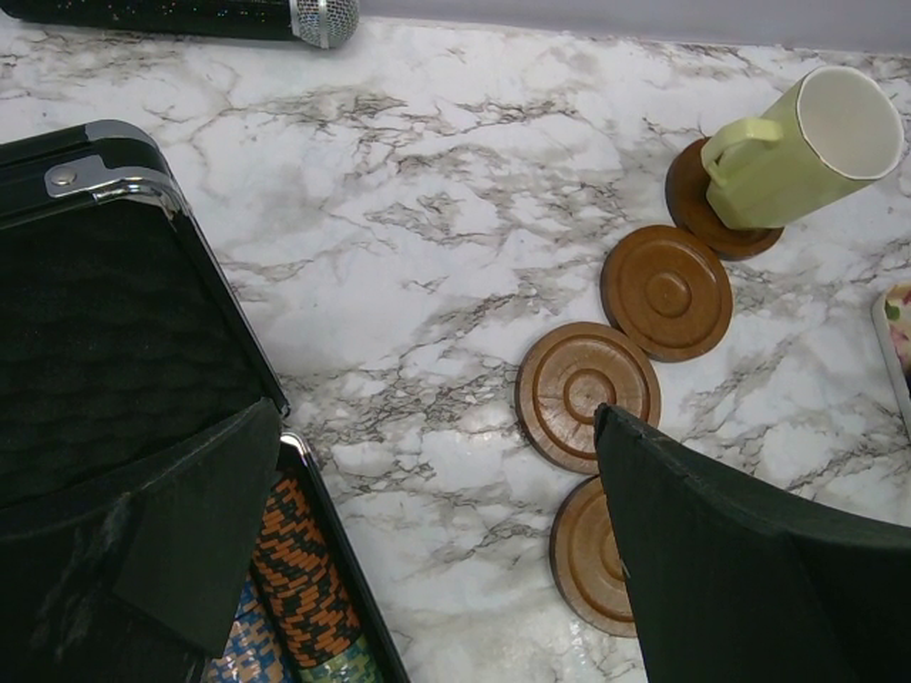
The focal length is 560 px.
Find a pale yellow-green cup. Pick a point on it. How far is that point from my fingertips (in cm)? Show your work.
Where the fingertips would meet: pixel (435, 418), depth ≈ 14.9 cm
Pale yellow-green cup: pixel (830, 138), depth ≈ 36.6 cm
Ahead = object depth - fingertip depth = 36.6 - 14.9 = 21.7 cm
Right of the fingertips ≈ 25.3 cm
Down from the fingertips ≈ -15.8 cm
Straight-line distance = √(ahead² + right² + down²) = √(21.7² + 25.3² + (-15.8)²) = 36.9 cm
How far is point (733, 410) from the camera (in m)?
0.43
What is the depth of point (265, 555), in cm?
30.5
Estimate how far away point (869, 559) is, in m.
0.05
